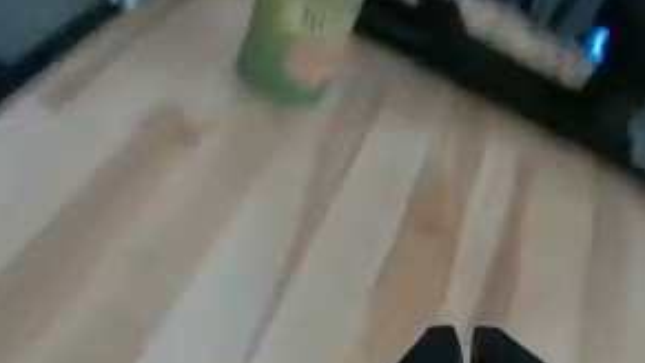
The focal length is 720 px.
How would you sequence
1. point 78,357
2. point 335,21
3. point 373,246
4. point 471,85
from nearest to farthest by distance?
point 78,357 < point 373,246 < point 335,21 < point 471,85

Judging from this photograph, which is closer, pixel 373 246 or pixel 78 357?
pixel 78 357

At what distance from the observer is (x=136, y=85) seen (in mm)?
478

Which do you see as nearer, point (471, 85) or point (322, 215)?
point (322, 215)

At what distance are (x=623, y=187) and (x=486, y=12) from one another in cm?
23.4

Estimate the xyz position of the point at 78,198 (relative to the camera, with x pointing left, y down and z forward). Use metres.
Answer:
(0.125, 0.010, 0.397)

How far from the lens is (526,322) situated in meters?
0.44

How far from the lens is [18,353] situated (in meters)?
0.32

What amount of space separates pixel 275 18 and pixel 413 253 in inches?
6.80

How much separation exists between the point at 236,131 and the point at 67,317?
17.4 cm

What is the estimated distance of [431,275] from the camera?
1.447 feet

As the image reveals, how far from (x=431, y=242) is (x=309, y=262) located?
90 millimetres

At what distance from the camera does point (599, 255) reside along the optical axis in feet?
1.69

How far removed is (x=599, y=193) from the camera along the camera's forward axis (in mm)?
575

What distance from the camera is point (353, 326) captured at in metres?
0.39

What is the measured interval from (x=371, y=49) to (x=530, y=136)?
0.15 m

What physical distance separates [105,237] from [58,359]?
75 mm

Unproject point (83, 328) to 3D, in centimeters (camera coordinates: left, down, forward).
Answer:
(10.8, 6.8, 34.2)

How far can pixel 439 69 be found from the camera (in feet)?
2.03

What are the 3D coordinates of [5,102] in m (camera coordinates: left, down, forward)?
(0.172, -0.042, 0.429)

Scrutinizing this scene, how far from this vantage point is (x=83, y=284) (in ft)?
1.18

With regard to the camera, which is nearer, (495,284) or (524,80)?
(495,284)

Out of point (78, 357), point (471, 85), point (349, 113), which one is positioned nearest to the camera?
point (78, 357)
